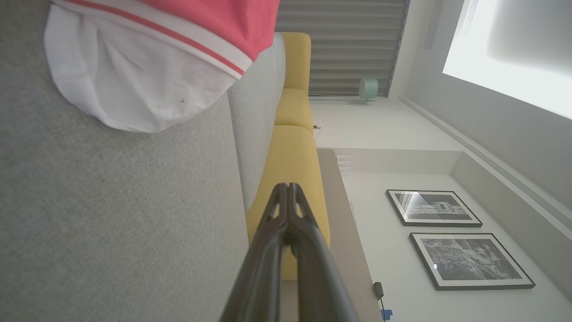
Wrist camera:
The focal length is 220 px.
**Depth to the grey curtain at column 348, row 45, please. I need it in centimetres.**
330.9 centimetres.

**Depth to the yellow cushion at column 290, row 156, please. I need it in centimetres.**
134.3 centimetres.

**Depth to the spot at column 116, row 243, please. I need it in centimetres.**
16.2 centimetres.

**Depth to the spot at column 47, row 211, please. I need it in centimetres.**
11.5 centimetres.

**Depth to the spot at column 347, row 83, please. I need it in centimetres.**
361.6 centimetres.

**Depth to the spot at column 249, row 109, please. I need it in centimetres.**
69.3 centimetres.

